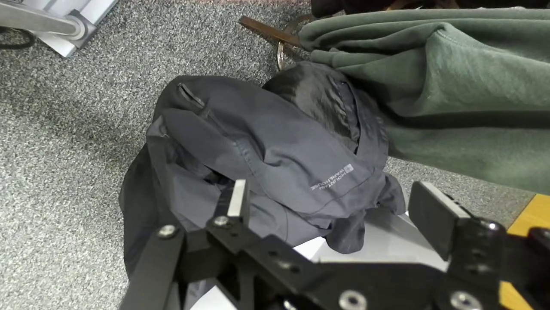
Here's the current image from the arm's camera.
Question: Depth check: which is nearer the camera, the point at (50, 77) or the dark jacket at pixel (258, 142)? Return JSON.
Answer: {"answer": "dark jacket at pixel (258, 142)"}

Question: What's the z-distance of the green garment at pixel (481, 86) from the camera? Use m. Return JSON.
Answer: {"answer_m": 0.306}

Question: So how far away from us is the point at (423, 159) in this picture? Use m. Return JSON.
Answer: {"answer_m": 0.443}

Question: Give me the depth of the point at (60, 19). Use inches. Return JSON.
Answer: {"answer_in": 24.4}

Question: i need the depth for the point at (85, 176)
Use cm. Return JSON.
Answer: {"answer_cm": 100.8}

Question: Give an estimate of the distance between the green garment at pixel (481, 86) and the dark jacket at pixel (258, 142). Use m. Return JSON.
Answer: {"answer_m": 0.257}

